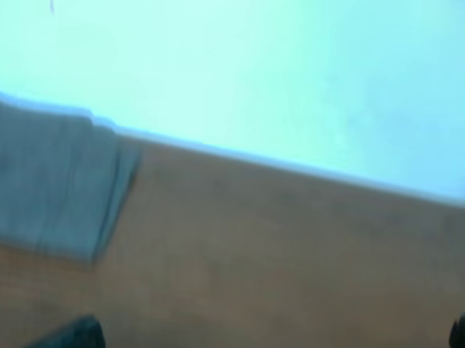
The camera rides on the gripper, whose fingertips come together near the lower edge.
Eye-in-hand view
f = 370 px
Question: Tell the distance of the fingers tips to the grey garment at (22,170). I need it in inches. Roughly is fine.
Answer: Distance from the claw tips to the grey garment at (22,170) is estimated at 17 inches.

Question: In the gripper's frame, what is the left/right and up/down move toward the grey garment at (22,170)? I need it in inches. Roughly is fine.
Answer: Aligning the claw with the grey garment at (22,170) in the gripper's frame takes 11 inches to the left and 3 inches down.

